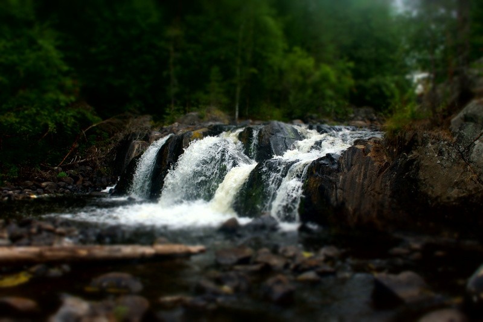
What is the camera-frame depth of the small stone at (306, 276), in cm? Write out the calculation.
Opposite edges: (296, 277), (320, 277)
Physical size parallel to the image plane ≈ 37.6 cm
Size in the image = 320 - 296 = 24 px
Focal length ≈ 330 px
Distance = focal length × physical size / size in the image = 330 × 37.6 / 24 = 517.0 cm
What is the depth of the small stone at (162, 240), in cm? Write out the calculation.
Opposite edges: (153, 242), (170, 242)
Physical size parallel to the image plane ≈ 33.8 cm
Size in the image = 170 - 153 = 17 px
Distance = focal length × physical size / size in the image = 330 × 33.8 / 17 = 656.1 cm
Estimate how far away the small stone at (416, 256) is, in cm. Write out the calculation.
Opposite edges: (408, 257), (422, 254)
Physical size parallel to the image plane ≈ 25.4 cm
Size in the image = √((422 - 408)² + (257 - 254)²) = 14 px
Distance = focal length × physical size / size in the image = 330 × 25.4 / 14 = 598.7 cm
